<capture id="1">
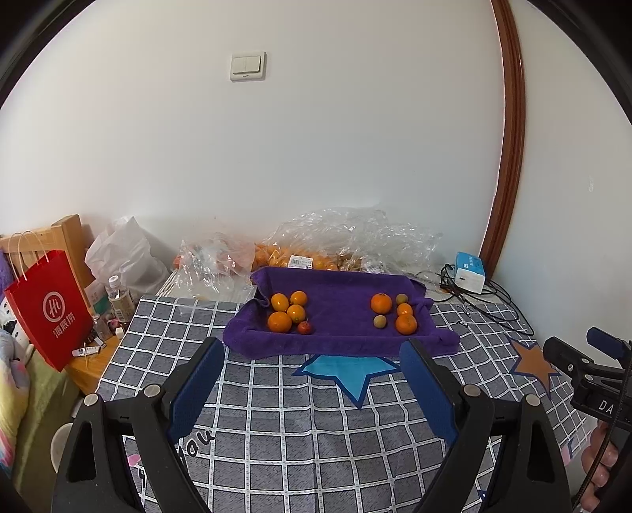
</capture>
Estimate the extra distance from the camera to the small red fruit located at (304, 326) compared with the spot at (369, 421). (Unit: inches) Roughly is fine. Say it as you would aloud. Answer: five inches
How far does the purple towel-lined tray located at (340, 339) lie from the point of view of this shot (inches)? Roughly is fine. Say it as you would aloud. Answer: fourteen inches
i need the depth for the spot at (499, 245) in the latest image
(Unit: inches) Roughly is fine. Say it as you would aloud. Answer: twenty-five inches
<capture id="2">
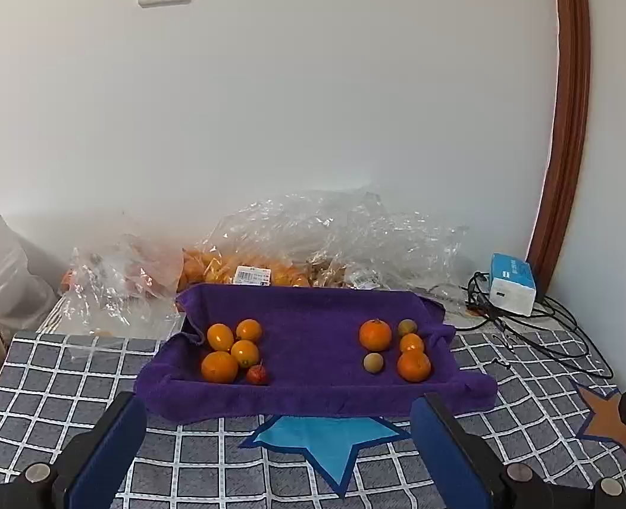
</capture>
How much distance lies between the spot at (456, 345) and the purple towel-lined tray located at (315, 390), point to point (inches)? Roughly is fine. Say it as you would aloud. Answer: ten inches
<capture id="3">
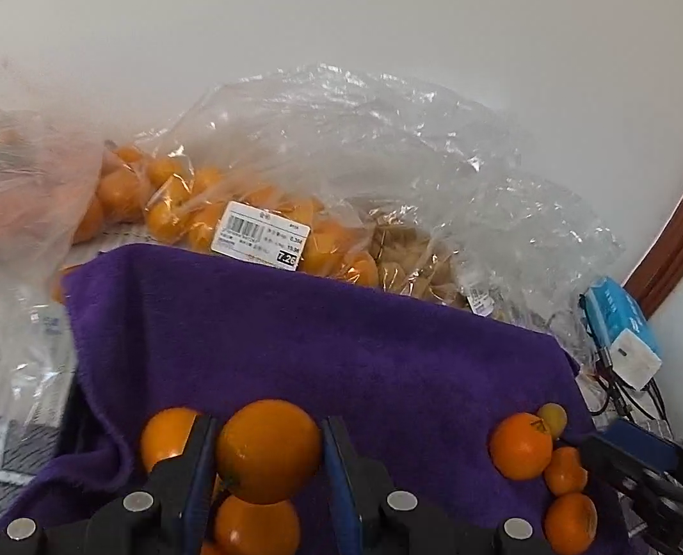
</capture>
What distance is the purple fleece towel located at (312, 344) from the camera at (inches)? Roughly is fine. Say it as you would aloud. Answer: nine inches
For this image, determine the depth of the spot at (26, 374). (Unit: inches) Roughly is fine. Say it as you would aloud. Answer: five inches
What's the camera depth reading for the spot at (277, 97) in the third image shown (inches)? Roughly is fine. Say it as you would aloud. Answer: ten inches
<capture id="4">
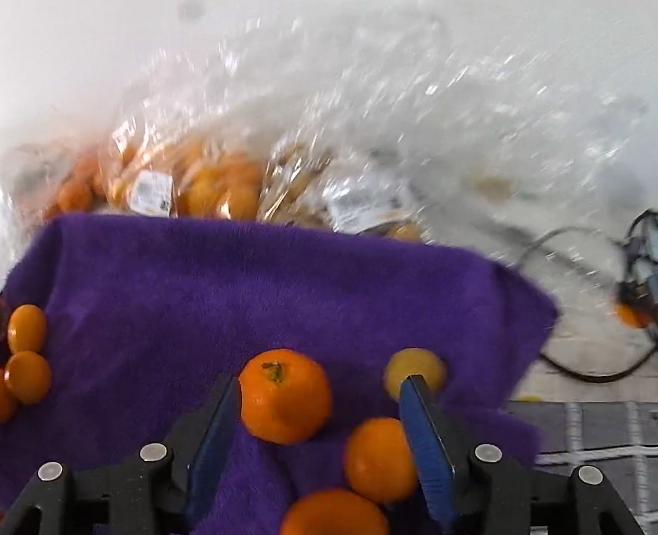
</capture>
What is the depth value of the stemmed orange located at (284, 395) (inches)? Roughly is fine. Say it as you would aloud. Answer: five inches
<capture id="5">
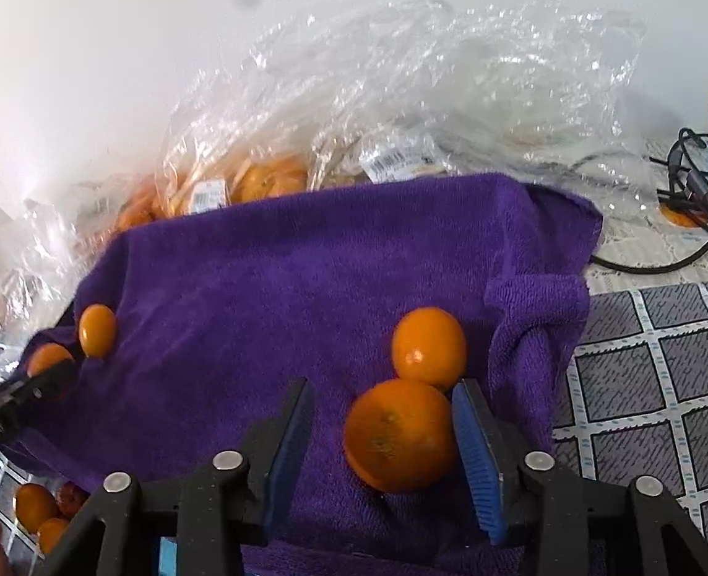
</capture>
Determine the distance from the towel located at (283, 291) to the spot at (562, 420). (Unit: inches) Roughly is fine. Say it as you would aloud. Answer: seven inches
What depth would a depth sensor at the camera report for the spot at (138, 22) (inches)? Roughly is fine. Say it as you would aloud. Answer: twelve inches
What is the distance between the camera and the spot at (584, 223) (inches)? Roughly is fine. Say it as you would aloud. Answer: seven inches
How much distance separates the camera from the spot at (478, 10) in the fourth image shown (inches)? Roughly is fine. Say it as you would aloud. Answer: nine inches
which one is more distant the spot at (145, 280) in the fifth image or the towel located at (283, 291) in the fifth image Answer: the spot at (145, 280) in the fifth image
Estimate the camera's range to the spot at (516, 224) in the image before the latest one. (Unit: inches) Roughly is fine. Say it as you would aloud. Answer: nine inches
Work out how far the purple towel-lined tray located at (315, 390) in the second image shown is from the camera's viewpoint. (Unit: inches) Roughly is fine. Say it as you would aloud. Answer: fourteen inches
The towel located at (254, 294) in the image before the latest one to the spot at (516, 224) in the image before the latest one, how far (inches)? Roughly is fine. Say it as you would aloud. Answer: seven inches
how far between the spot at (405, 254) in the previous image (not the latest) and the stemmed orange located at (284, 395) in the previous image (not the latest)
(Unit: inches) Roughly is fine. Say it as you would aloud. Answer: four inches
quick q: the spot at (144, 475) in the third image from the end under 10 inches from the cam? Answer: yes
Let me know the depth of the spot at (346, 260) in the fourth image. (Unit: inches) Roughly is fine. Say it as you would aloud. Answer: eight inches
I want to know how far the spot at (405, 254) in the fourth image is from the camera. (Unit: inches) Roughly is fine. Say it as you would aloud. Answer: eight inches
